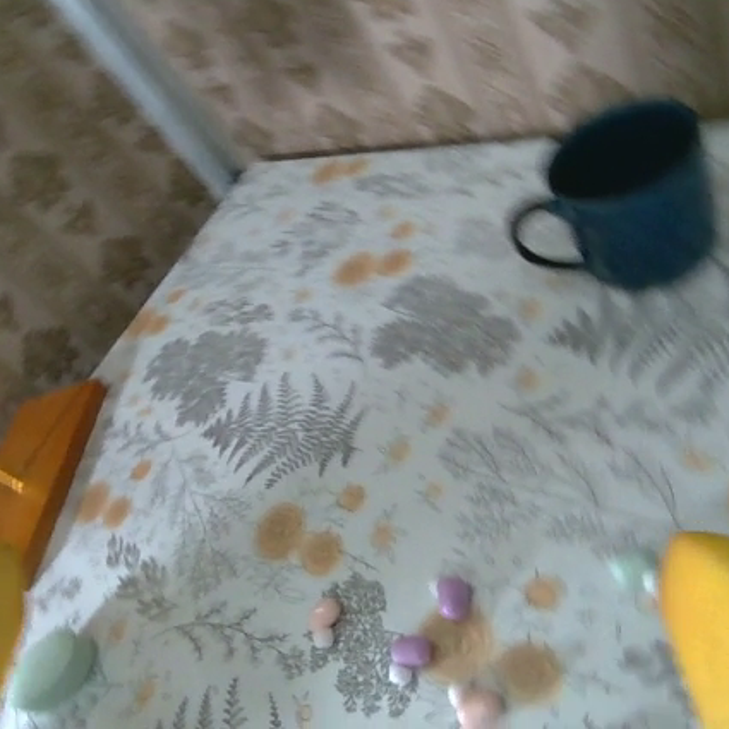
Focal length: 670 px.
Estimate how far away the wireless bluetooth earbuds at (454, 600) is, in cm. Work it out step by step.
True size: about 2.3 cm
Opposite edges: (454, 575), (454, 621)
Size in the image = 621 - 575 = 46 px
Depth = focal length * true size / size in the image = 670 * 2.3 / 46 = 33.5 cm
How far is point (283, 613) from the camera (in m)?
0.412
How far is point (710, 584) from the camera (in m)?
0.082
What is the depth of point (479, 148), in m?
0.611
